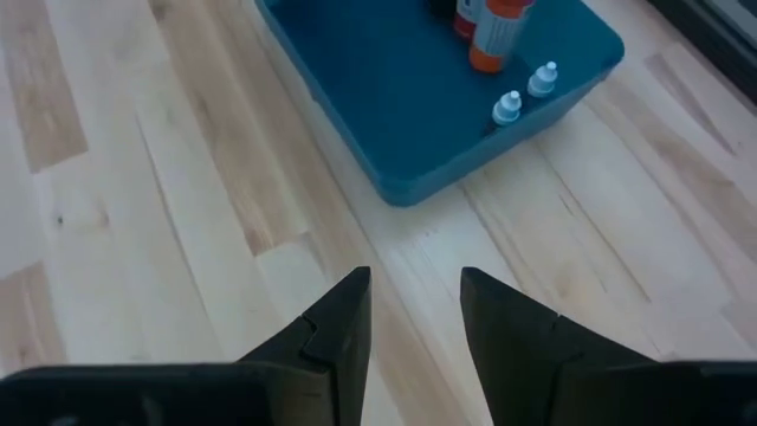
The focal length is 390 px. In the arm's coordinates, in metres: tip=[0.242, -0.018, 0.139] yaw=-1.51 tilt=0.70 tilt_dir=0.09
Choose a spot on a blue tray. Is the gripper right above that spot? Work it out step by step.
Blue tray: pixel (400, 92)
Going straight down, the gripper lands at: (400, 319)
Error right in the image: about 0.002 m
Error up in the image: about 0.181 m
Image right, in the arm's axes = (cos(yaw), sin(yaw)) = (cos(-1.51), sin(-1.51)) = (0.061, -0.998)
Image up, in the arm's axes = (-sin(yaw), cos(yaw)) = (0.998, 0.061)
Move = error right * image right + error up * image up = 0.002 * (0.061, -0.998) + 0.181 * (0.998, 0.061) = (0.181, 0.009) m
Goal = tip + move = (0.242, -0.018) + (0.181, 0.009) = (0.423, -0.009) m
Distance to move = sqrt(0.181^2 + 0.009^2) = 0.181 m
Lined up (within 0.02 m)? 0.181 >= 0.02, so no
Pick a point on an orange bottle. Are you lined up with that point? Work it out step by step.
Orange bottle: pixel (487, 43)
Going straight down, the gripper lands at: (400, 319)
Error right in the image: about 0.068 m
Error up in the image: about 0.202 m
Image right, in the arm's axes = (cos(yaw), sin(yaw)) = (cos(-1.51), sin(-1.51)) = (0.061, -0.998)
Image up, in the arm's axes = (-sin(yaw), cos(yaw)) = (0.998, 0.061)
Move = error right * image right + error up * image up = 0.068 * (0.061, -0.998) + 0.202 * (0.998, 0.061) = (0.206, -0.056) m
Goal = tip + move = (0.242, -0.018) + (0.206, -0.056) = (0.448, -0.074) m
Distance to move = sqrt(0.206^2 + (-0.056)^2) = 0.213 m
Lined up (within 0.02 m)? 0.213 >= 0.02, so no
